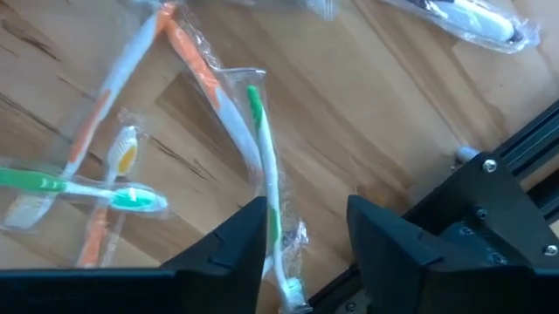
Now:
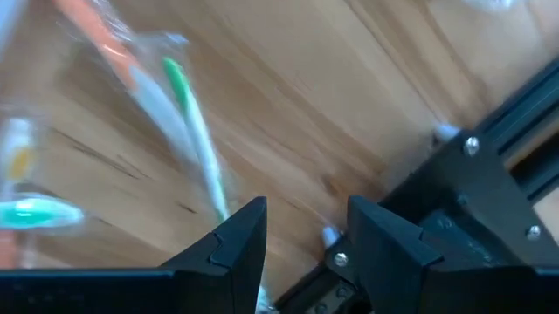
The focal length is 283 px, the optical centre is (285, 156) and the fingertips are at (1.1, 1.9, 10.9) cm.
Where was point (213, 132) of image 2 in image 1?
[274, 143]
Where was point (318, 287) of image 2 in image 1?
[349, 287]
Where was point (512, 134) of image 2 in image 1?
[526, 159]
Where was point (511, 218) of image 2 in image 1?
[527, 233]
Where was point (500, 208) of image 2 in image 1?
[516, 222]
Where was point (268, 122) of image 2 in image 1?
[315, 137]
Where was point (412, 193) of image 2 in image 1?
[436, 205]
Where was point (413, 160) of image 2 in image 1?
[438, 177]
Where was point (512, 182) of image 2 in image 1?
[527, 200]
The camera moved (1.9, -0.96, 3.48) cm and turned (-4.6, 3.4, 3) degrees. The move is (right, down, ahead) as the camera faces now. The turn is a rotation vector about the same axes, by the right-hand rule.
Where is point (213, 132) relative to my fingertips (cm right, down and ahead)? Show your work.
Same point in image 1: (274, 143)
Lens distortion: small
Without the rotation = (274, 143) rotated by (4.6, -3.4, -3) degrees = (256, 121)
Shift in x = 256 − 213 = 43 px
Pixels from centre = 256 − 285 = -29 px
Depth = (focal length × move right − pixels from centre × move ahead) ÷ shift = (283 × 1.9 − (-29) × 3.48) ÷ 43 = (537.7 − (-100.92)) ÷ 43 = 638.62 ÷ 43 = 14.9 cm
Right of the camera = (x − centre x) × depth ÷ focal length = (213 − 285) × 14.9 ÷ 283 = -3.8 cm
Down from the camera = (y − centre y) × depth ÷ focal length = (132 − 156) × 14.9 ÷ 283 = -1.3 cm
Offset = (right, down, depth) − fingertips = (-3.8, -1.3, 14.9) − (1.1, 1.9, 10.9) = (-4.9, -3.2, 4.0) cm
Between the fingers? no
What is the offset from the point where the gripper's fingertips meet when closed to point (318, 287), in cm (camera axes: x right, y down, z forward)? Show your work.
Same point in image 1: (349, 287)
Lens distortion: small
Without the rotation = (349, 287) rotated by (4.6, -3.4, -3) degrees = (336, 256)
Shift in y = 256 − 287 = -31 px
Pixels from centre = 256 − 156 = 100 px
Depth = (focal length × move down − pixels from centre × move ahead) ÷ shift = (283 × (-0.96) − 100 × 3.48) ÷ (-31) = (-271.68 − 348) ÷ (-31) = -619.68 ÷ (-31) = 20.0 cm
Right of the camera = (x − centre x) × depth ÷ focal length = (318 − 285) × 20.0 ÷ 283 = 2.3 cm
Down from the camera = (y − centre y) × depth ÷ focal length = (287 − 156) × 20.0 ÷ 283 = 9.3 cm
Offset = (right, down, depth) − fingertips = (2.3, 9.3, 20.0) − (1.1, 1.9, 10.9) = (1.2, 7.4, 9.1) cm
Between the fingers? no
